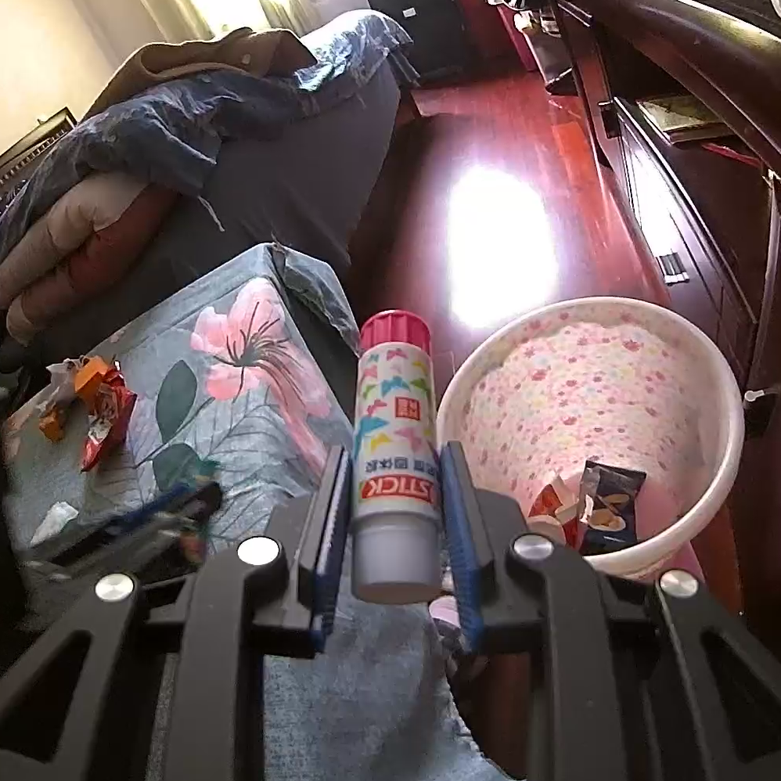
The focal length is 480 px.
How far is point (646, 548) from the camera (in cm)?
22.2
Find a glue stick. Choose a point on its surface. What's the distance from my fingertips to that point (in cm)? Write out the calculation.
Where the fingertips would meet: at (402, 468), depth ≈ 12.9 cm
Glue stick: at (394, 436), depth ≈ 11.4 cm
Ahead = object depth − fingertip depth = 11.4 − 12.9 = -1.5 cm
Right of the fingertips ≈ -0.2 cm
Down from the fingertips ≈ -1.2 cm
Distance = √(ahead² + right² + down²) = √((-1.5)² + (-0.2)² + (-1.2)²) = 1.9 cm
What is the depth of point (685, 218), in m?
0.512
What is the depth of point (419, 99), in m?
2.327
